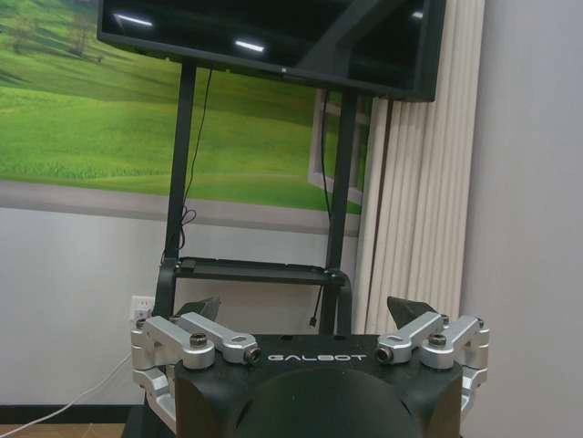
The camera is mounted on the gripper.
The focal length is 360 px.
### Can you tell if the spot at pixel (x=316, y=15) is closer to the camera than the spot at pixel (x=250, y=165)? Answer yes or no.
yes

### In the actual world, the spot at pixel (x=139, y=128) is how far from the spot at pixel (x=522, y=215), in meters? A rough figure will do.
~1.21 m

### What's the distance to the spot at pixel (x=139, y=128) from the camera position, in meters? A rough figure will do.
~1.15 m

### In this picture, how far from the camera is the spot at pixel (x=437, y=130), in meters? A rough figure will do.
~1.18 m

